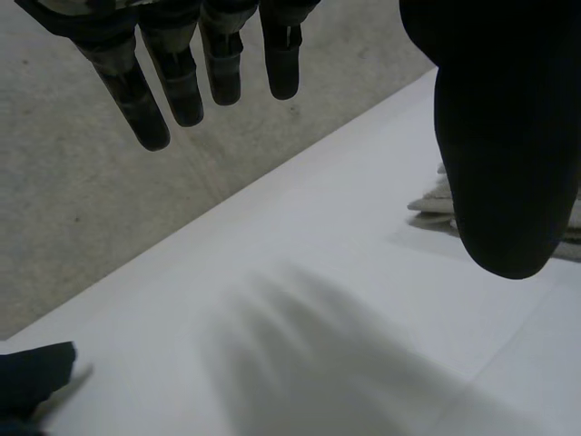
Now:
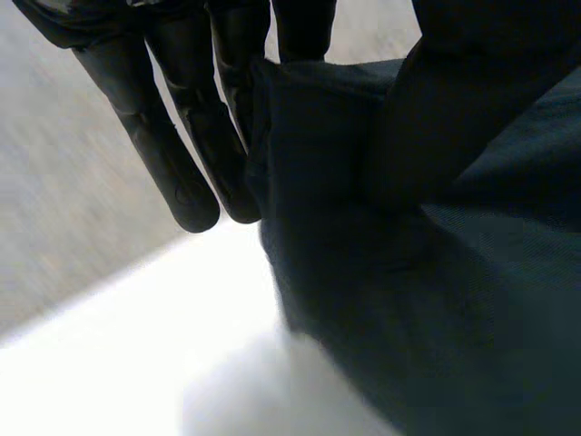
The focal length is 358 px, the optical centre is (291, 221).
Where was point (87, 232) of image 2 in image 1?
[72, 238]
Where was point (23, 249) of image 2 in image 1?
[13, 257]
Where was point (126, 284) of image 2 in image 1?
[109, 283]
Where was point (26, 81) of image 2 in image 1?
out of view
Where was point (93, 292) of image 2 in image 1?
[81, 293]
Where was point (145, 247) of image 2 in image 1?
[128, 247]
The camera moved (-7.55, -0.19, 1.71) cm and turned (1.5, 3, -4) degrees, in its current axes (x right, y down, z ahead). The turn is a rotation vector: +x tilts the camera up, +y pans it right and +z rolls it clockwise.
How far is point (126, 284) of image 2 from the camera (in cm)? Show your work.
Match in image 1: (109, 283)
Lens distortion: small
Without the rotation = (109, 283) rotated by (-1.5, -3, 4) degrees = (79, 281)
Disparity in x = 79 - 126 = -47 px
Pixels from centre = 79 - 291 = -212 px
Depth = (focal length × move right - pixels from centre × move ahead) / disparity = (358 × (-7.55) - (-212) × 1.71) / (-47) = (-2702.9 - (-362.52)) / (-47) = -2340.38 / (-47) = 49.8 cm
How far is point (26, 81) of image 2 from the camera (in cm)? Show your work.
Match in image 1: out of view, so can't triangulate
Estimated depth ≈ 45.2 cm
